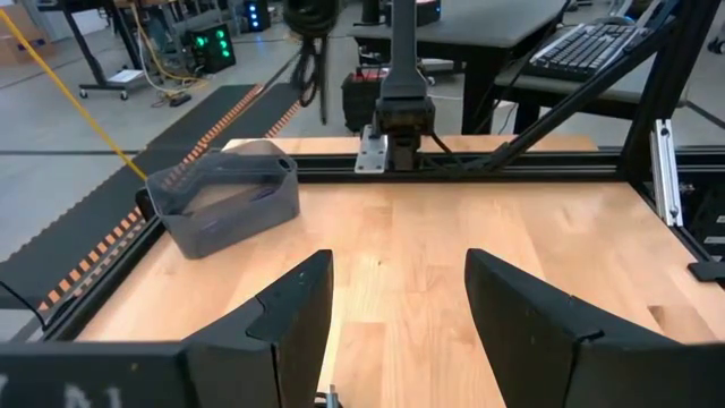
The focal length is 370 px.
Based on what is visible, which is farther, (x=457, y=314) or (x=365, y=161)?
(x=365, y=161)

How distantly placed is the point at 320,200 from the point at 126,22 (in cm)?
445.7

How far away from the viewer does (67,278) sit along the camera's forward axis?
1684mm

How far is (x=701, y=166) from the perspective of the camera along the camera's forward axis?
576 mm

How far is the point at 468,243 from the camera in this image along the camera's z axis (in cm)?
49.6

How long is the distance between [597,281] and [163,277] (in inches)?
21.36

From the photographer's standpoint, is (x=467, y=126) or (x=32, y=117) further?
(x=32, y=117)

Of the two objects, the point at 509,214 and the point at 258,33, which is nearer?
the point at 509,214

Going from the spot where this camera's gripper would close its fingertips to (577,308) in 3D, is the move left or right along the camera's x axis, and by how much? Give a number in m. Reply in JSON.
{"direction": "right", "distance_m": 0.030}

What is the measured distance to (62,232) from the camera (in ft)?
6.50

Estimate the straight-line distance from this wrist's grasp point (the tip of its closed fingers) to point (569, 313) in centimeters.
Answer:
5.1

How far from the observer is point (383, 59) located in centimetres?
102.0

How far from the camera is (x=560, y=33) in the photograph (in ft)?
3.23

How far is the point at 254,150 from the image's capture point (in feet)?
2.00

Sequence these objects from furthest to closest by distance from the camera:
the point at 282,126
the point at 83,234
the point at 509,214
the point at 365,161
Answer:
the point at 282,126 > the point at 83,234 > the point at 365,161 > the point at 509,214

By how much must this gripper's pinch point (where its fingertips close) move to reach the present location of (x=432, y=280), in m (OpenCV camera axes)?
(0.071, 0.069, 0.336)

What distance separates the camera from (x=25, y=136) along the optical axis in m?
3.14

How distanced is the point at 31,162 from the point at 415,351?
351.2 centimetres

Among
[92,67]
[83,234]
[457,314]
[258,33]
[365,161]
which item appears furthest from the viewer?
[258,33]

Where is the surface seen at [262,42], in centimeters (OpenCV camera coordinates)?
(-149.4, -239.7, 529.3)

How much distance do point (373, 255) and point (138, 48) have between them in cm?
464.4

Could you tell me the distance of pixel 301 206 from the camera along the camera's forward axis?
0.59m

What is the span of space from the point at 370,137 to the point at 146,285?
0.45m

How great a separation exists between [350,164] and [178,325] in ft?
1.23

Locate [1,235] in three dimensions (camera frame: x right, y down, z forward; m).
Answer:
(-2.009, 0.151, 2.009)

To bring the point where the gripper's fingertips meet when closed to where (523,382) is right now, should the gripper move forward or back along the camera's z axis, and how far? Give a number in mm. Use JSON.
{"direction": "back", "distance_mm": 35}

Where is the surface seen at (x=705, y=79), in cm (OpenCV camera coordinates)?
(296.8, -111.7, 317.4)
